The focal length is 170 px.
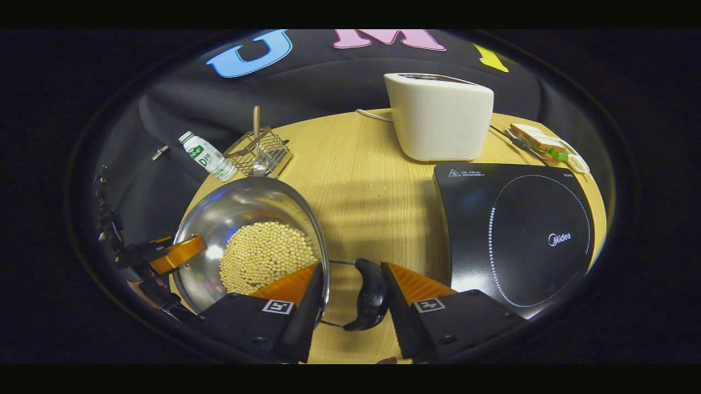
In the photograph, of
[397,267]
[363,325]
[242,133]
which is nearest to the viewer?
[363,325]

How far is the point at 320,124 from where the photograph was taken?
0.393 metres

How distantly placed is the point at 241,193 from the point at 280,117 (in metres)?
0.505

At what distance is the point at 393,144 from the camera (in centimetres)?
27.7

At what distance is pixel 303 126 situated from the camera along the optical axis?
1.384 feet

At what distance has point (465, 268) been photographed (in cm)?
10.6

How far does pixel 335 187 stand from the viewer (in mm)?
248

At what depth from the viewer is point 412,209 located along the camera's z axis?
0.645 feet

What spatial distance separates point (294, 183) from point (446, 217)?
246 mm

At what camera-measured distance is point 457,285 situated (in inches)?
4.00

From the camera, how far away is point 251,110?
1.407 ft

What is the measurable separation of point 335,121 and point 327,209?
30.8 cm

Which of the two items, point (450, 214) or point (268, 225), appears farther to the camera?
point (268, 225)

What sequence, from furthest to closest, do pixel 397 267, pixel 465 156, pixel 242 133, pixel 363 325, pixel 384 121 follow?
pixel 242 133 > pixel 384 121 > pixel 465 156 > pixel 397 267 > pixel 363 325

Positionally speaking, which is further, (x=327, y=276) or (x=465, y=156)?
(x=465, y=156)

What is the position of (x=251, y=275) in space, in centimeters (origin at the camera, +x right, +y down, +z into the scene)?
(-12.6, 9.4, 16.4)

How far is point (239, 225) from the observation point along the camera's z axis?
203 mm

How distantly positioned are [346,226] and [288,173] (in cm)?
18.3

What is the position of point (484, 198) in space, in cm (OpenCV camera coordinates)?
(14.1, -1.4, 12.9)

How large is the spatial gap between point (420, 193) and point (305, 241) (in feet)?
0.521

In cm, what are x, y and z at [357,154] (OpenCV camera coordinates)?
(1.1, -11.2, 27.9)

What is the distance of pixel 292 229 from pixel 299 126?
0.406 meters
